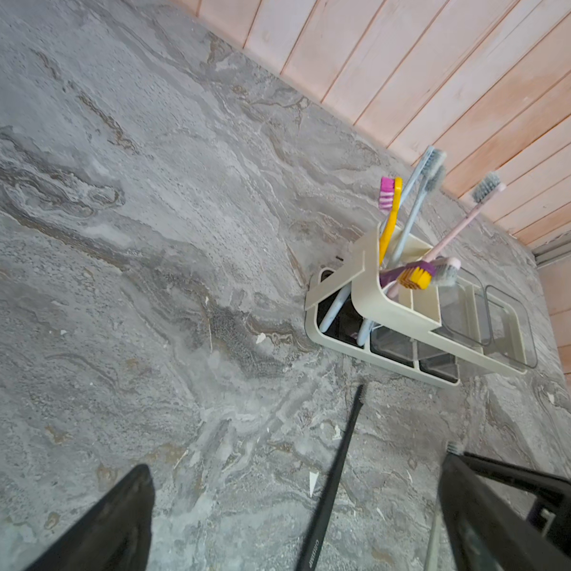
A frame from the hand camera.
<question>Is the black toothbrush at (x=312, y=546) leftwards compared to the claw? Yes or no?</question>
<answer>no</answer>
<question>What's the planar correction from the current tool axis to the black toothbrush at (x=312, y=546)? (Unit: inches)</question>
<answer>Move 0.5 inches to the right and 8.3 inches down.</answer>
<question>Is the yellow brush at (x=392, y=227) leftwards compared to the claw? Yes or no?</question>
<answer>no</answer>
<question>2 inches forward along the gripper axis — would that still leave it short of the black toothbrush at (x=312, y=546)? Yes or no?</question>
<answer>yes</answer>
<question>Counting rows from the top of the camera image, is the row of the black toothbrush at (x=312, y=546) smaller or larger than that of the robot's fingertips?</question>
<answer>The row number is larger for the black toothbrush at (x=312, y=546).</answer>
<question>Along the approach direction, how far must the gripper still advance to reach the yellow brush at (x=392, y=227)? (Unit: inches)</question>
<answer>Close to 7.2 inches.</answer>
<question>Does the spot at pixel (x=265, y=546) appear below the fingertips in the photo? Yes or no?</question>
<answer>Yes.</answer>
